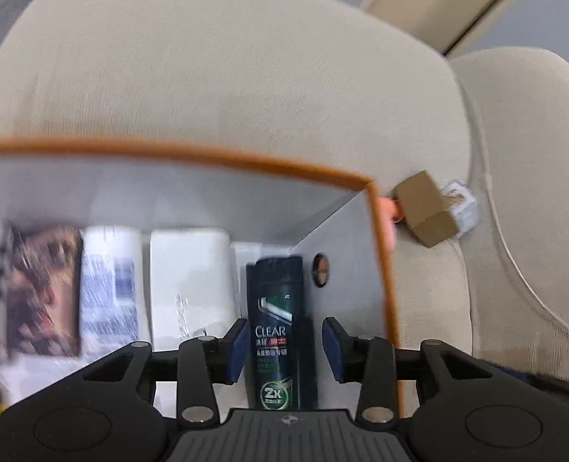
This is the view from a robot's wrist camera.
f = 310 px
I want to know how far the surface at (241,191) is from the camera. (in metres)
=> It's 0.162m away.
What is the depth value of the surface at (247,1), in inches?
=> It's roughly 9.9in from the lens.
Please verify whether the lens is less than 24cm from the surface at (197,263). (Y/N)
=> Y.
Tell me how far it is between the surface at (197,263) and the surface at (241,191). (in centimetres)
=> That's roughly 5.6cm.
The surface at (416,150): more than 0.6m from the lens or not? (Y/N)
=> N.
